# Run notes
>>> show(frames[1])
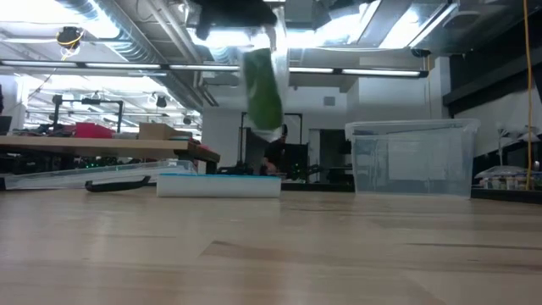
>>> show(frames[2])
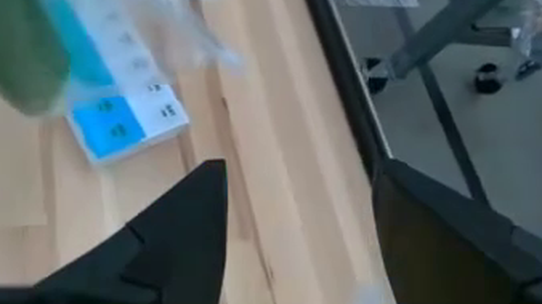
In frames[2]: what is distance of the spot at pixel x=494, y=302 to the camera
67mm, roughly.
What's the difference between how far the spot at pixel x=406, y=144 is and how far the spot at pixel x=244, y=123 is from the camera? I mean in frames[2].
The spot at pixel x=406, y=144 is 1256mm farther back.
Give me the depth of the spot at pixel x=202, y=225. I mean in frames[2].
Its depth is about 78mm.
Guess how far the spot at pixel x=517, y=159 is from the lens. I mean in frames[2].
Estimated at 1998mm.
